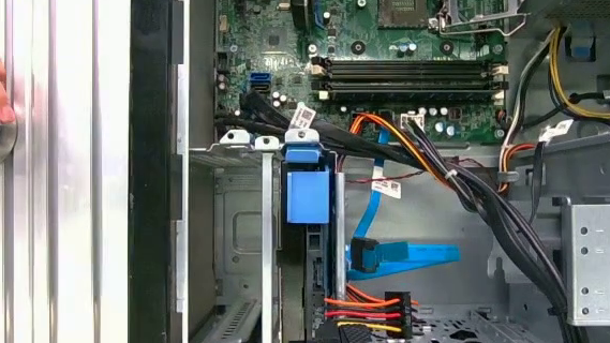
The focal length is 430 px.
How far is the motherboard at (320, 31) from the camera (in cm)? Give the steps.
Real span: about 23.6 cm
Edge pixels: (217, 31), (500, 31)
Apparent span = 500 - 217 = 283 px
Distance from the camera = focal length * real span / apparent span = 430 * 23.6 / 283 = 35.9 cm
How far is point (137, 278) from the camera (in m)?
0.20
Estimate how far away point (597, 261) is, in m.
0.21
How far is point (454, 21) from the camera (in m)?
0.35
